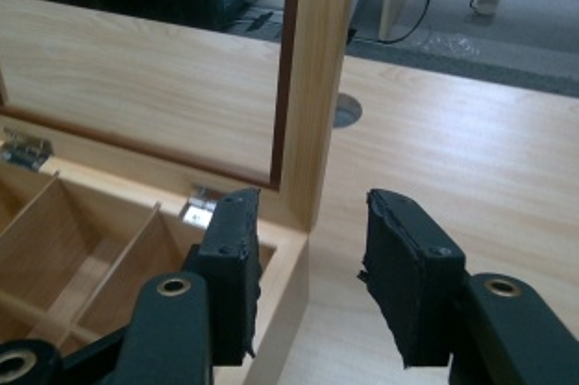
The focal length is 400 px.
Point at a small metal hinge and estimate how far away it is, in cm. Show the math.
Pixel: (26, 150)
Edge pixels: (19, 166), (28, 136)
Span in the image = √((28 - 19)² + (166 - 136)²) = 31 px
Real span ≈ 1.9 cm
Distance = focal length × real span / span in the image = 400 × 1.9 / 31 = 24.5 cm
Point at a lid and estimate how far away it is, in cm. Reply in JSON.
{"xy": [148, 97], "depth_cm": 39.0}
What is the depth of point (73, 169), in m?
0.231
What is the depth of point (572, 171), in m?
0.301
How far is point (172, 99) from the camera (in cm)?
38.7
